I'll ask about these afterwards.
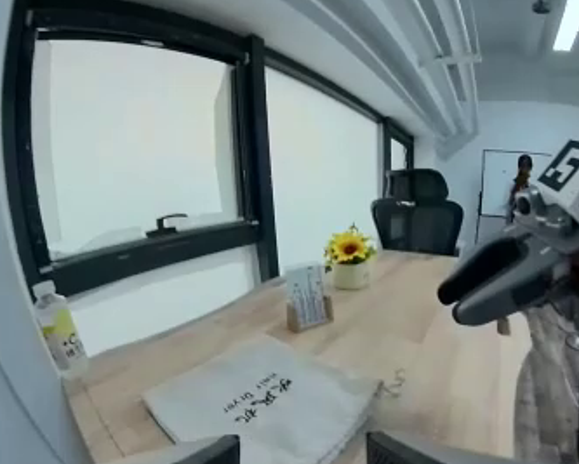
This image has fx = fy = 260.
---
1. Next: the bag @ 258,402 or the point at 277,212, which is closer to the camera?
bag @ 258,402
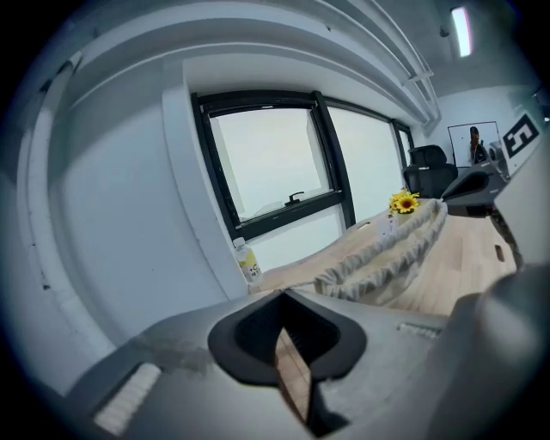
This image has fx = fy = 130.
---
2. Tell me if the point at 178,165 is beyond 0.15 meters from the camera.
yes
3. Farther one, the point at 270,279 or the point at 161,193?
point at 270,279
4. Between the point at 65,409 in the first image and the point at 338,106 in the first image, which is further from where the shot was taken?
point at 338,106 in the first image
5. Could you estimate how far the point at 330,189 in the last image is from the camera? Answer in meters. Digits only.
1.02
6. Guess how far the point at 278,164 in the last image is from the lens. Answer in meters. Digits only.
0.85
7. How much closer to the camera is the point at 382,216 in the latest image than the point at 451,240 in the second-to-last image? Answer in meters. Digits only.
0.44
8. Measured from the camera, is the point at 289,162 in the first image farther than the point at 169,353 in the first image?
yes
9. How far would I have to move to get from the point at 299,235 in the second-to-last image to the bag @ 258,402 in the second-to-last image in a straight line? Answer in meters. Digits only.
1.24
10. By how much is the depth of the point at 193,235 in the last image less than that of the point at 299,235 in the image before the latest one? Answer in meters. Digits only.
1.13
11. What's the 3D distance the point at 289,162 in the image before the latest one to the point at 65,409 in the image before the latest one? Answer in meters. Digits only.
1.38
